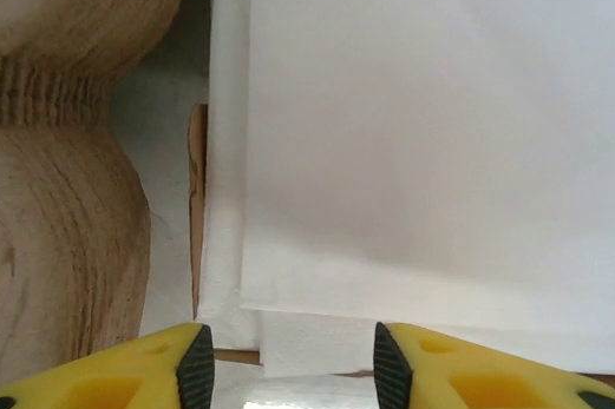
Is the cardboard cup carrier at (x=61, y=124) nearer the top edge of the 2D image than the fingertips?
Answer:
Yes.
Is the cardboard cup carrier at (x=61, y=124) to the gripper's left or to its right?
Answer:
Going by the photo, left.
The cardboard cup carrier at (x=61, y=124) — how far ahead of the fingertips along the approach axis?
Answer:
Roughly 2.9 centimetres.
